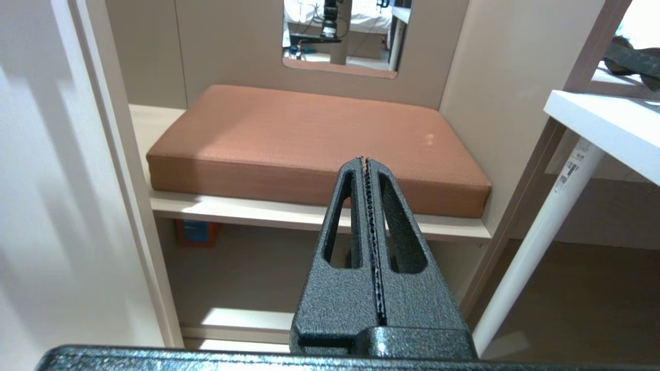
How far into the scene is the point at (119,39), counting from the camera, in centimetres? 92.7
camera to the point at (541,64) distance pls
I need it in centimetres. 56.0
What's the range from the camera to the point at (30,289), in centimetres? 59.1
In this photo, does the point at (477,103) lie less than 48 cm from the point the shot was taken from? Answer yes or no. No.
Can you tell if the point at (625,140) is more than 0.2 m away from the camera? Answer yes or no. Yes.
